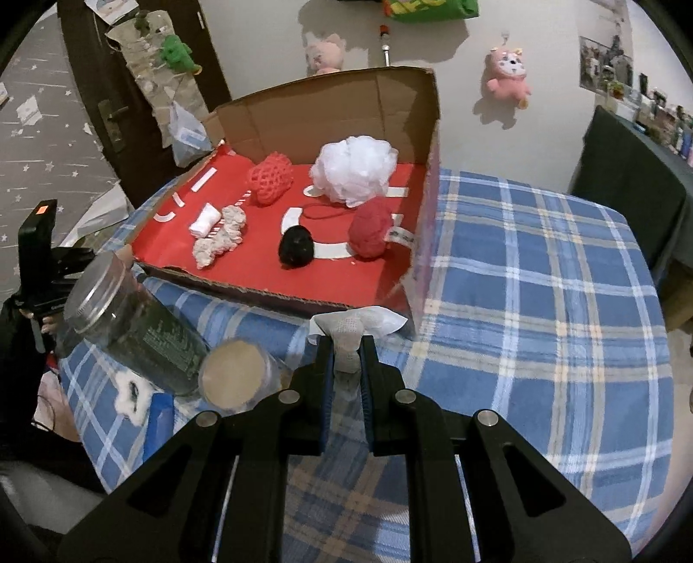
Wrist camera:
**When you look at this photo, can you tell me which of the two, the spot at pixel column 261, row 319 or the spot at pixel column 548, row 355, is positioned farther away from the camera that took it?**
The spot at pixel column 261, row 319

**Give me the depth of the spot at pixel column 519, row 397. (in inches)**
About 5.3 inches

**Say the depth of the spot at pixel column 447, row 332. (in inches)**
About 7.1 inches

